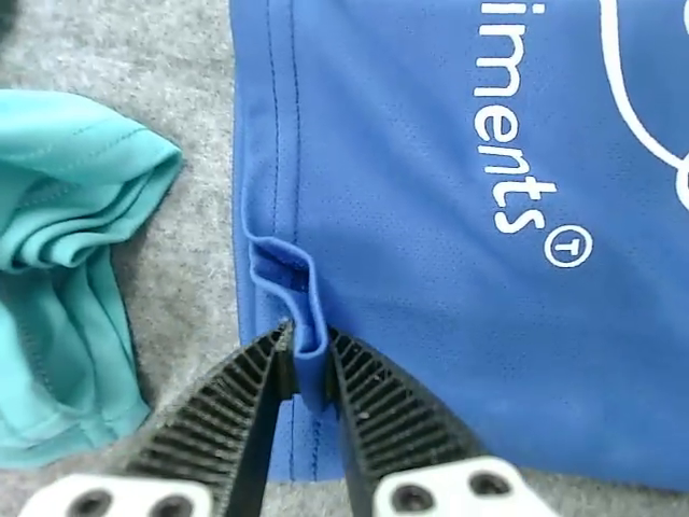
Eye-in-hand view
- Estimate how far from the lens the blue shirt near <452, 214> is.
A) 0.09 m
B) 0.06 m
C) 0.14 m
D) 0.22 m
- C
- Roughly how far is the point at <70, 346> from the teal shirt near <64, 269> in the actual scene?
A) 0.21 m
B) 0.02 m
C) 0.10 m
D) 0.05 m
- B
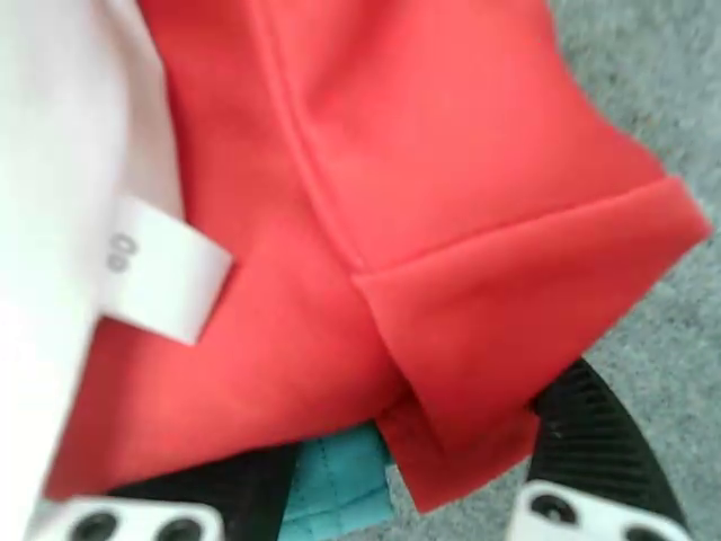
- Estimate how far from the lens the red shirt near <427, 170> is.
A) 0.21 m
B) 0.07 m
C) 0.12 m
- B
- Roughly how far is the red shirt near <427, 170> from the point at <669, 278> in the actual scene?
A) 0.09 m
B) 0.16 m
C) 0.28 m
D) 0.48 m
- A
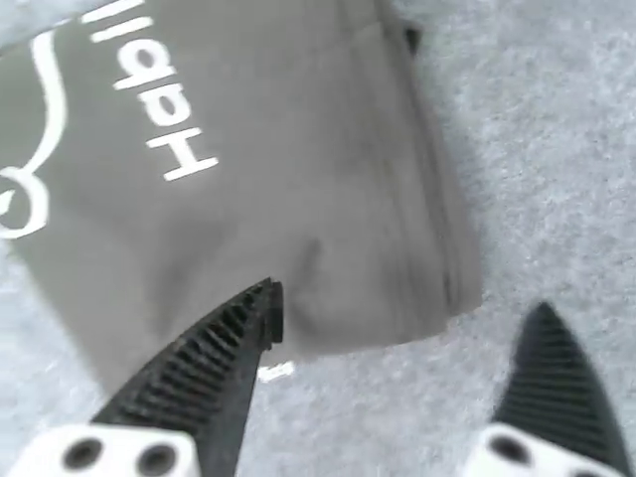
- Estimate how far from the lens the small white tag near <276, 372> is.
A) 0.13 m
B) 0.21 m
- B
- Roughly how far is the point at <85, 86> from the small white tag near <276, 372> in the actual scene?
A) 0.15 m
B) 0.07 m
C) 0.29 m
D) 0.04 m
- A
